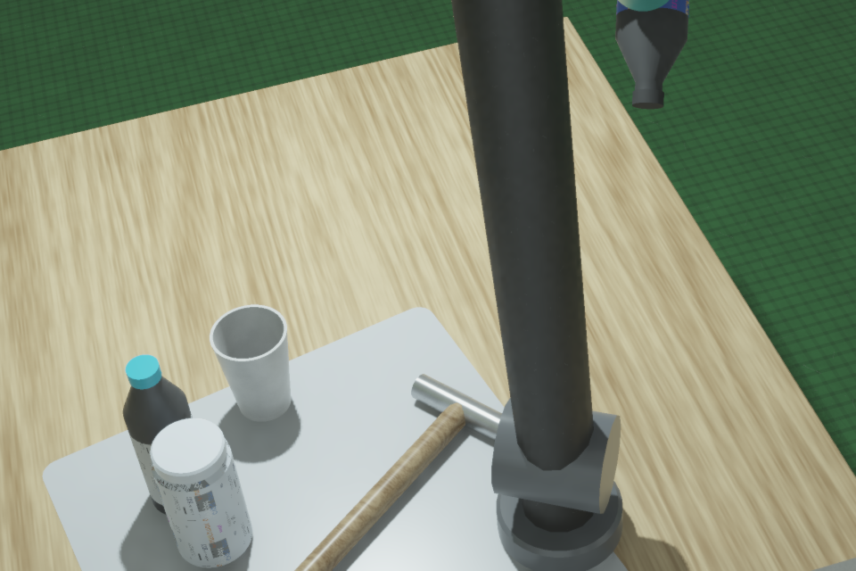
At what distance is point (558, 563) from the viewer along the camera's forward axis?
1.35 metres

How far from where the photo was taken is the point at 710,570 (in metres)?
1.36

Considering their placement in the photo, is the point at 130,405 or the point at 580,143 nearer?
the point at 130,405

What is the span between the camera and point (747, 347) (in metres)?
1.55

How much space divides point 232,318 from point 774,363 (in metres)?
0.54

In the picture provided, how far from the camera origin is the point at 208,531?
1363mm

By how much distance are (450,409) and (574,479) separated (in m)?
0.23

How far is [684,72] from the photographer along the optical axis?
330.6cm

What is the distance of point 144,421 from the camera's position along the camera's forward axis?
1364 mm

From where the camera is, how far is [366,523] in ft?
4.61

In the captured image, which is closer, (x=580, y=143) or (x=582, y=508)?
(x=582, y=508)

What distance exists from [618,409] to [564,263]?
1.465ft

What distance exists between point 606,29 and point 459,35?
8.458 feet

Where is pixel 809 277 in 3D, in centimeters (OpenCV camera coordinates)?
(70.9, -1.6, 283.0)

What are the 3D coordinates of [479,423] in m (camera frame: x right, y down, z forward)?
(0.050, 0.134, 1.478)

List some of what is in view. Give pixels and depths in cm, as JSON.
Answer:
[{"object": "jar", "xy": [201, 492], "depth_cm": 132.6}, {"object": "bottle", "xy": [651, 46], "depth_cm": 143.2}]

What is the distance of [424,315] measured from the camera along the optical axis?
1618 mm

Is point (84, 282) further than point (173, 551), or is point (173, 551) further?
point (84, 282)
